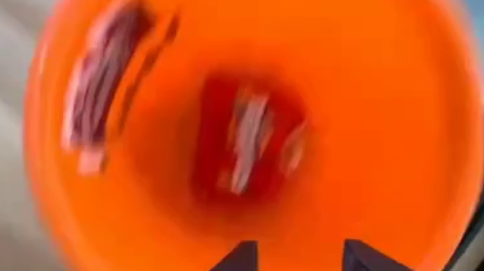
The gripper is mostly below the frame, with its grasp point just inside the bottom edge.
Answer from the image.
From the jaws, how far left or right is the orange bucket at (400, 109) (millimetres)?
Right: 51 mm

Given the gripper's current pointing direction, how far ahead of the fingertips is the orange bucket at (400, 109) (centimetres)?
9.9 cm

